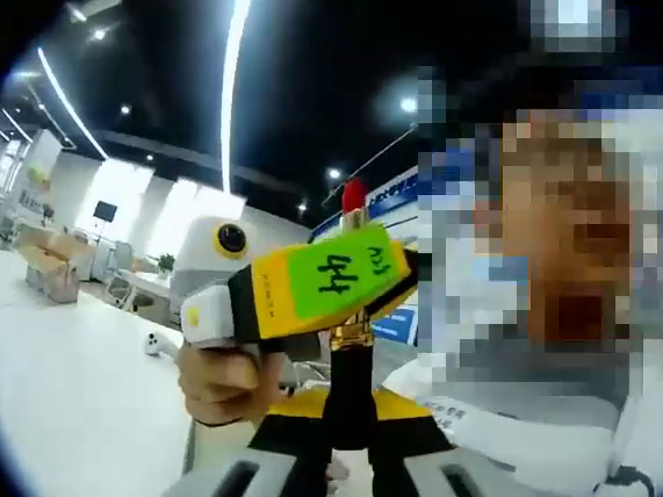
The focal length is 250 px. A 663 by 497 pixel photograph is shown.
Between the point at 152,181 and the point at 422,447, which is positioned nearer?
the point at 422,447

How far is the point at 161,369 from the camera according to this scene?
412mm

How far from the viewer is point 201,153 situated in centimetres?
378.3

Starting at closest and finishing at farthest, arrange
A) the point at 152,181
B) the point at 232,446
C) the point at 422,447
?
the point at 422,447, the point at 232,446, the point at 152,181

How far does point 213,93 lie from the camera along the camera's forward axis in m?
2.411

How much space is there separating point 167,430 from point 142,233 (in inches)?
211.89

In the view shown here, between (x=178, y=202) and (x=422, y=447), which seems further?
(x=178, y=202)

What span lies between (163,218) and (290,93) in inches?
150.04

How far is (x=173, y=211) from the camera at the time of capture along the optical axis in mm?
4434

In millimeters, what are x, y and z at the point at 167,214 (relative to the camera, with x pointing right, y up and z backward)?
(-3510, 819, -4371)

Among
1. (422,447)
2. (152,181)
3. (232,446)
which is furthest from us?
(152,181)

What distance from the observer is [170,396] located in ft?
1.067

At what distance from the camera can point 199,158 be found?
381.4 centimetres

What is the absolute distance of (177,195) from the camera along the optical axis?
4524 millimetres

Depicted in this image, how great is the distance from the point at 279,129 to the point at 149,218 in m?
3.511

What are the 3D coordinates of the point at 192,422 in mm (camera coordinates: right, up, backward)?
(-245, -281, -285)

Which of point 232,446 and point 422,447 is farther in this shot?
point 232,446

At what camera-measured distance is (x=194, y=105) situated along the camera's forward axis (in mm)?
2611

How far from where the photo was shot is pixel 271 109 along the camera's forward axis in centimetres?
264.3

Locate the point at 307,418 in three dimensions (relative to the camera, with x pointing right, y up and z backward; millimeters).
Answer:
(-10, -62, -75)

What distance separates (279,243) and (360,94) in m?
3.801

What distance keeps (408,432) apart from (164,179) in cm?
605.4

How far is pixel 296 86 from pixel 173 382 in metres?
2.769
